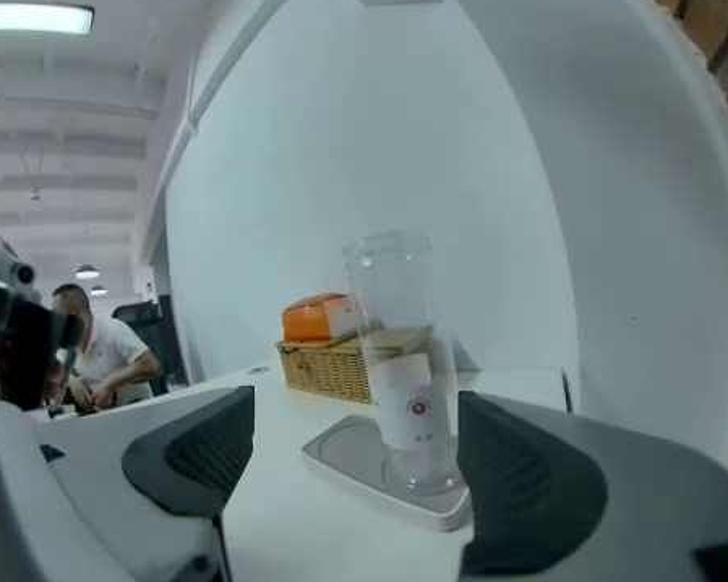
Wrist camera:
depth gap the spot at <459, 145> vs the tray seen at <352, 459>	111 mm
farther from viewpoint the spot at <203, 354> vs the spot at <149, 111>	the spot at <149, 111>
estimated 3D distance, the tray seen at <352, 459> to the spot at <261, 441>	156 mm
